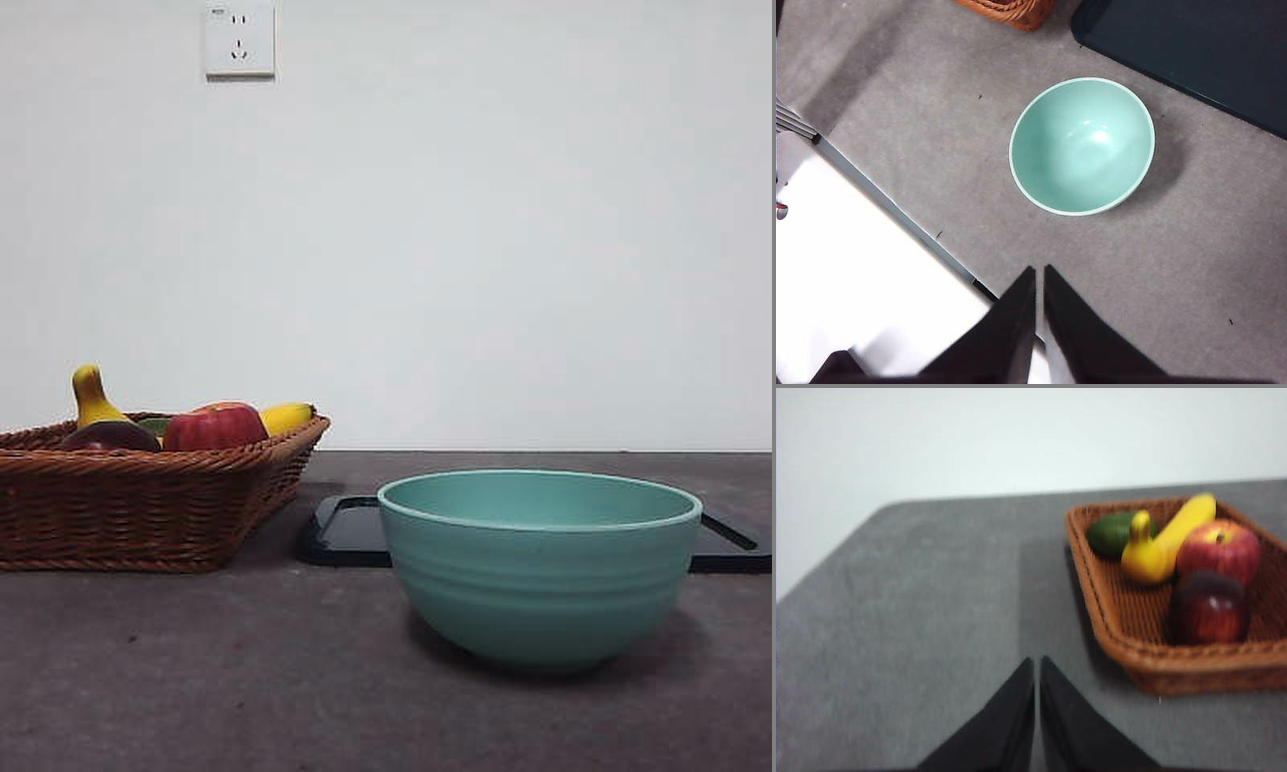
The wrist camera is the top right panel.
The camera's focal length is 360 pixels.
pixel (1061, 294) depth value - 9.8 cm
the empty green bowl at (1082, 146) depth value - 34.0 cm
pixel (885, 256) depth value - 38.8 cm
pixel (1093, 262) depth value - 31.7 cm
